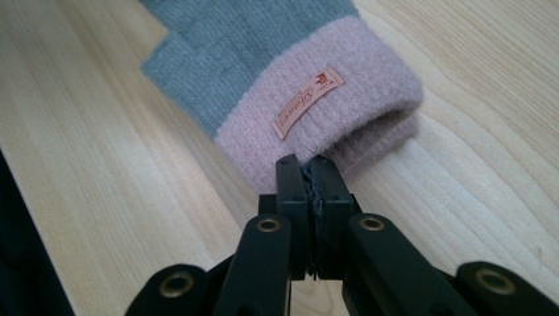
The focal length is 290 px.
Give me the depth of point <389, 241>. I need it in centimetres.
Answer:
6.3 centimetres.
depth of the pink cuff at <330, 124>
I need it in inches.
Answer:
4.1 inches.
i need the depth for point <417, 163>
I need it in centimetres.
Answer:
15.9 centimetres.
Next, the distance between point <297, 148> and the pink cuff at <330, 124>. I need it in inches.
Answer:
0.6 inches.
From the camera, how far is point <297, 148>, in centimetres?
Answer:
11.2 centimetres.
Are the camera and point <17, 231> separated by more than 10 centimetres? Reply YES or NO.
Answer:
YES.
